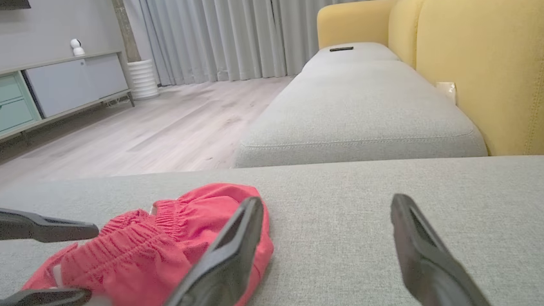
How far off is the spot at pixel x=225, y=139 from the garment located at x=167, y=245? (Unit: m)
Answer:
1.70
Please compare the garment located at x=167, y=245 and the spot at pixel x=225, y=139 and say which is nearer to the camera.
Answer:
garment located at x=167, y=245
Does the spot at pixel x=149, y=57 or the spot at pixel x=71, y=156 sit farther from the camera?
Answer:
spot at pixel x=149, y=57
The spot at pixel x=342, y=53 — depth? (Unit: m)
Answer:
1.93
How far away does the spot at pixel x=185, y=18 sit from the point where this was shot? (Unit: m)
Answer:
3.93
Say whether the spot at pixel x=184, y=70 sits closer to the lens than the spot at pixel x=509, y=172 does. Return a boolean.
Answer:
false
What distance is there between the spot at pixel x=509, y=172 and the spot at pixel x=149, y=57? (Unit: m)
Answer:
4.26
